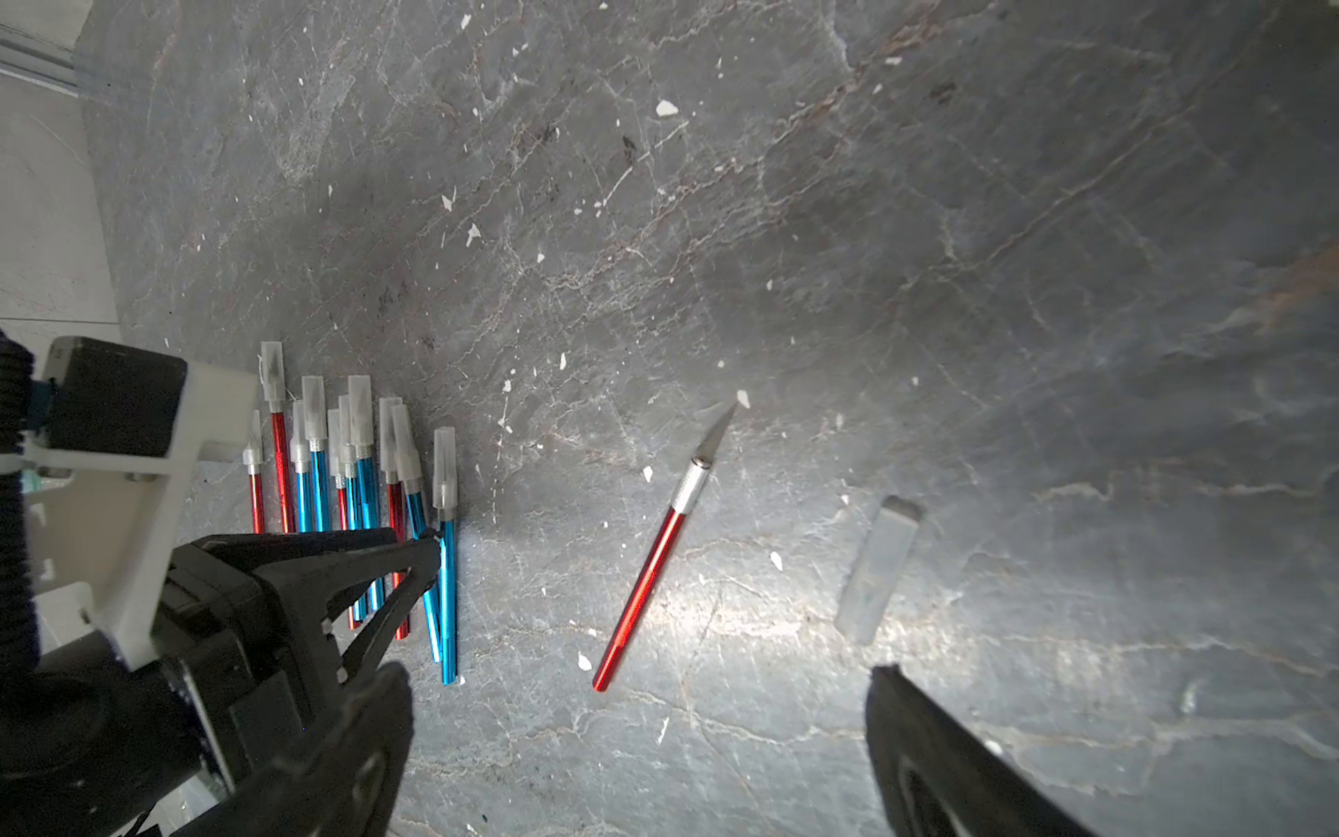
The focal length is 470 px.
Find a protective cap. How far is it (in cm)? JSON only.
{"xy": [443, 437], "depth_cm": 25.5}
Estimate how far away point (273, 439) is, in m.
0.35
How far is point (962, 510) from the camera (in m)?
0.14
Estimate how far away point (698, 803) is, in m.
0.20
